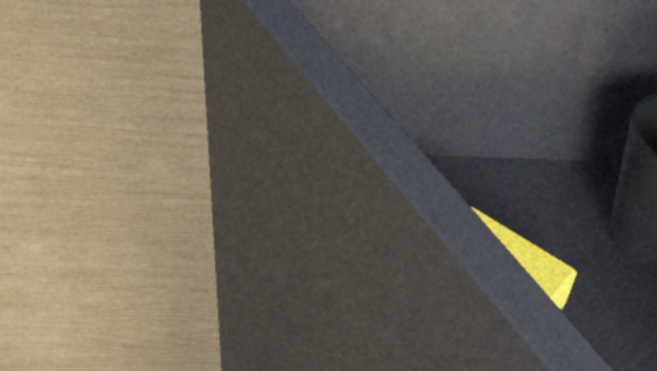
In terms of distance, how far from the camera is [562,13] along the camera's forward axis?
0.611m

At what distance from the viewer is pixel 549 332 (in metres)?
0.233

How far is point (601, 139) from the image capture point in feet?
2.263

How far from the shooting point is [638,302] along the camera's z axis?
612 mm

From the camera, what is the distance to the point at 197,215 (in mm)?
1066

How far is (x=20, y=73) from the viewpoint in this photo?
1.212m
